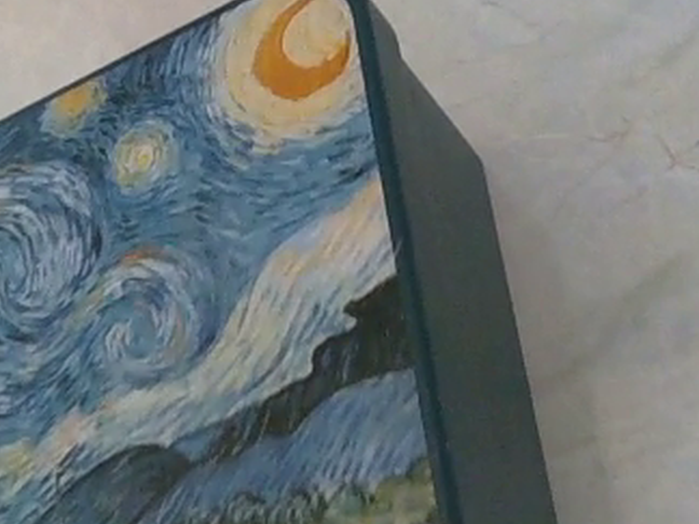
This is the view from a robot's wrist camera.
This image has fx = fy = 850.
viewer distance to the tin lid seen at (108,374) (cm) ... 15.4
sensor-to-spot at pixel (158,354) distance (cm) ... 15.0
distance between the spot at pixel (158,354) and the tin lid seen at (108,374) (cm) ... 1.2
the spot at pixel (225,356) camera range (cm) ... 14.4
the spot at pixel (402,279) vs the spot at pixel (158,108) closest ... spot at pixel (402,279)
